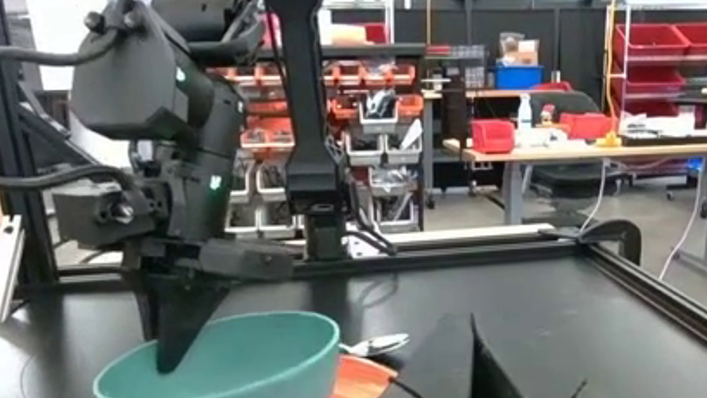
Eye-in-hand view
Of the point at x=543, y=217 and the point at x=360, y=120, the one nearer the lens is the point at x=360, y=120.
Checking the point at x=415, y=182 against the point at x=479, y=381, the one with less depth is the point at x=479, y=381.
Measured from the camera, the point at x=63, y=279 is 0.740 meters away.
